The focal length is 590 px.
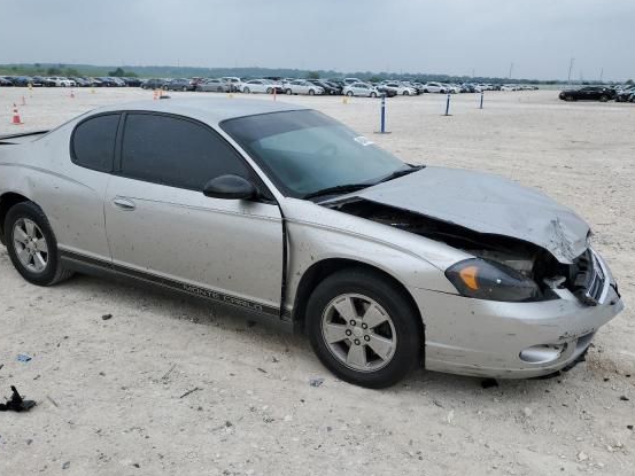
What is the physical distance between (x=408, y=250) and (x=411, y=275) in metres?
0.14

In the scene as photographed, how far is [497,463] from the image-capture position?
2.89 metres

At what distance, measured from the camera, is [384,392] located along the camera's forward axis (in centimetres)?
348

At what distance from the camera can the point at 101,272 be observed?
14.8ft

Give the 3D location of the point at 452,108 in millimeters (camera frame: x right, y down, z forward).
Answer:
(7871, -7547, 34867)

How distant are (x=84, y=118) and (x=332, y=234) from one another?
249 cm

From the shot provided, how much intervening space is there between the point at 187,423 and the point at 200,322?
4.23 feet

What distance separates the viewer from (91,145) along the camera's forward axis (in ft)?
14.8

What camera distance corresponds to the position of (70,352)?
3899 mm

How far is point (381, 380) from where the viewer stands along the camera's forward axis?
3.41 meters

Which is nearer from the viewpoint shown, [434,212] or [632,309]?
[434,212]

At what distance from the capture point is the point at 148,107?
4385 mm

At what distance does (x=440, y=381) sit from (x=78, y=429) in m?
2.09

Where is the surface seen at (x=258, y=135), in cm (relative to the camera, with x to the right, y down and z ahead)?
(-39, -68, 395)

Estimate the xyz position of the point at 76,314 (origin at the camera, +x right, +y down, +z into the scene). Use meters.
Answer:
(-1.84, 0.59, 4.47)

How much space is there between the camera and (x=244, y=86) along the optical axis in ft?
175

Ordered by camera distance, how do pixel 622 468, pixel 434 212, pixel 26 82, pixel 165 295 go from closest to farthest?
pixel 622 468
pixel 434 212
pixel 165 295
pixel 26 82

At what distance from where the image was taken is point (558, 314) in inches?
123

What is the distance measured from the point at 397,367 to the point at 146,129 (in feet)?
8.04

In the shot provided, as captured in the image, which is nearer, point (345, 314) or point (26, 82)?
point (345, 314)

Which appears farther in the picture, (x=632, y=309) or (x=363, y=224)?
(x=632, y=309)

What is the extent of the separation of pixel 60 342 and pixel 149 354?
26.8 inches

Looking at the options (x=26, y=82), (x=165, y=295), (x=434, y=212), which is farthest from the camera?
(x=26, y=82)
